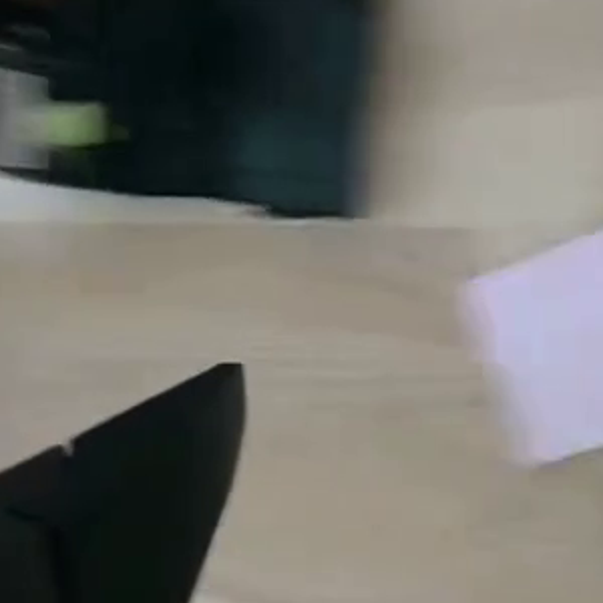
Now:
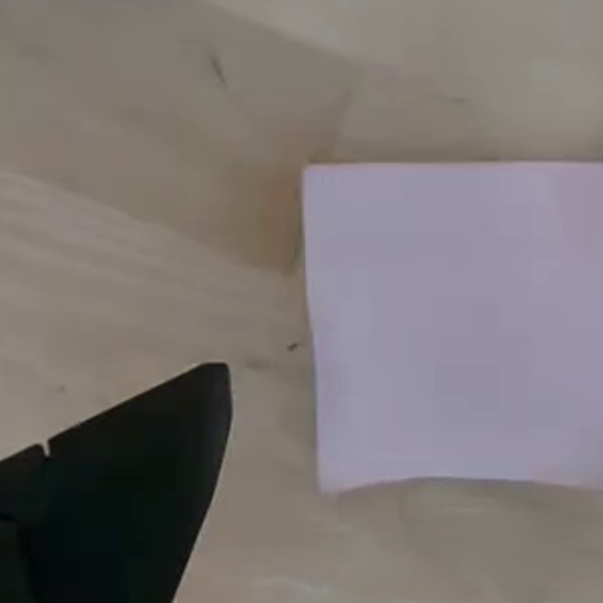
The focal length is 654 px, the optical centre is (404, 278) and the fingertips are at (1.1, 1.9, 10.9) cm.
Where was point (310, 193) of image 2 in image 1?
[467, 298]
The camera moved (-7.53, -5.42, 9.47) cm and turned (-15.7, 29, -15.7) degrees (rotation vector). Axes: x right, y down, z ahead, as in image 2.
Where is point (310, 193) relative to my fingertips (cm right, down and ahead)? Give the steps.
Same point in image 1: (467, 298)
Lens distortion: small
Corrected for the turn = (467, 298) rotated by (15.7, -29, 15.7) degrees = (137, 76)
Parallax in x = 137 − 310 = -173 px
Pixels from centre = 137 − 404 = -267 px
Depth = (focal length × move right − pixels from centre × move ahead) / parallax = (654 × (-7.53) − (-267) × 9.47) / (-173) = (-4924.62 − (-2528.49)) / (-173) = -2396.13 / (-173) = 13.9 cm
Right of the camera = (x − centre x) × depth / focal length = (310 − 404) × 13.9 / 654 = -2.0 cm
Down from the camera = (y − centre y) × depth / focal length = (193 − 278) × 13.9 / 654 = -1.8 cm
Offset = (right, down, depth) − fingertips = (-2.0, -1.8, 13.9) − (1.1, 1.9, 10.9) = (-3.1, -3.7, 3.0) cm
Would closing now pinch that exact spot? no
